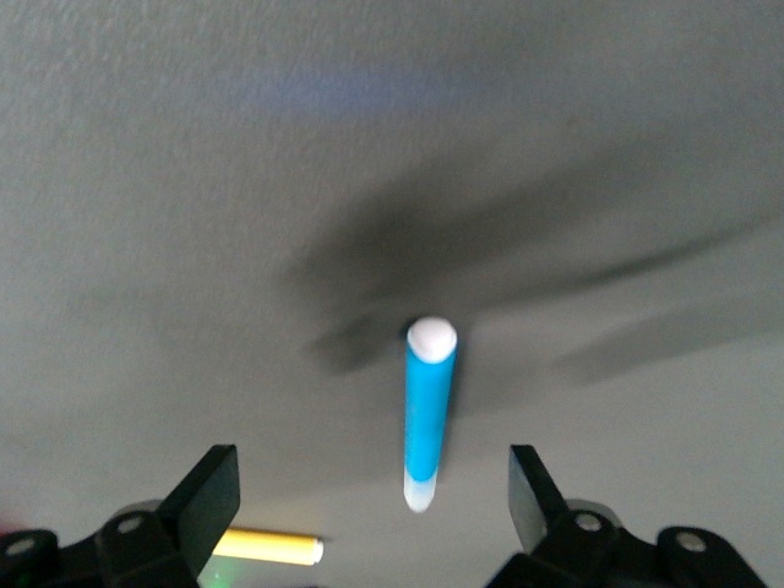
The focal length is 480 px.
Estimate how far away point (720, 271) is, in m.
0.126
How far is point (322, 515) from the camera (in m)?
0.280
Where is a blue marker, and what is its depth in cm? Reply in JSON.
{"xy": [431, 339], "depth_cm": 14.5}
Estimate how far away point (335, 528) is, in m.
0.297
